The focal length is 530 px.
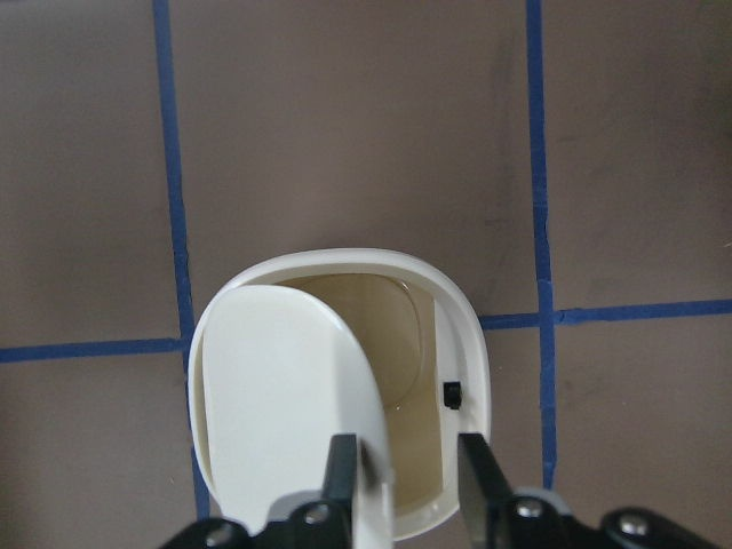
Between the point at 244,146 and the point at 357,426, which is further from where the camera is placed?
the point at 244,146

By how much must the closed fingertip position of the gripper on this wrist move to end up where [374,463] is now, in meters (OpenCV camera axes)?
(-0.010, 0.000, 0.004)

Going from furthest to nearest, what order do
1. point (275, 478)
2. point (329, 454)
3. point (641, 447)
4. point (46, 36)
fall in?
point (641, 447) > point (46, 36) > point (275, 478) > point (329, 454)

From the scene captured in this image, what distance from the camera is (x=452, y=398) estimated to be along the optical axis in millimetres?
226

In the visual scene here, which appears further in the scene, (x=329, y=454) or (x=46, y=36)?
(x=46, y=36)

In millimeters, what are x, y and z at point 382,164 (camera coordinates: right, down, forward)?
(6, -70, 349)

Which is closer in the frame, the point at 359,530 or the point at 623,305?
the point at 359,530

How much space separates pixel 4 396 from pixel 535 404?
366 millimetres

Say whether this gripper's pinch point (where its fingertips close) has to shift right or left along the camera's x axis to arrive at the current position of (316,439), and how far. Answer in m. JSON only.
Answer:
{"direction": "left", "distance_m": 0.030}

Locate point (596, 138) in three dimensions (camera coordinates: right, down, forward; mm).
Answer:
(147, -87, 348)

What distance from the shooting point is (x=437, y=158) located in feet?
1.143

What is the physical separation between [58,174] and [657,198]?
39.7cm

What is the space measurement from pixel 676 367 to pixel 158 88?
0.395 m

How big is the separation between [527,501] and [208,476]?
0.162 m

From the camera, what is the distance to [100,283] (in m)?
0.354

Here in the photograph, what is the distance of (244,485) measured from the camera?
0.205m

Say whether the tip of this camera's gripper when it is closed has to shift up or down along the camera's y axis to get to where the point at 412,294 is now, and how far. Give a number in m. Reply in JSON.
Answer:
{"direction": "up", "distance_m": 0.045}

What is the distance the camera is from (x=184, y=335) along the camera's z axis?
0.357 meters

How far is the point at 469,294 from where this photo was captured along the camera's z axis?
1.171 feet

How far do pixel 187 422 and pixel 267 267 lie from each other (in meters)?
0.186

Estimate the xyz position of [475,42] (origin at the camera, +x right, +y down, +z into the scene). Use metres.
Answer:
(0.066, -0.148, 0.342)

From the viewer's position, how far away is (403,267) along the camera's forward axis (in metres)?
0.224

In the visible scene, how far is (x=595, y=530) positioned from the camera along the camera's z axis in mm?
112

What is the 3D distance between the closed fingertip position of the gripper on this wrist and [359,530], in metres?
0.024

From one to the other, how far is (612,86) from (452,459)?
0.263 meters

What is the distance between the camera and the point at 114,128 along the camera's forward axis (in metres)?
0.345

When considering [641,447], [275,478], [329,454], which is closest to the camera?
[329,454]
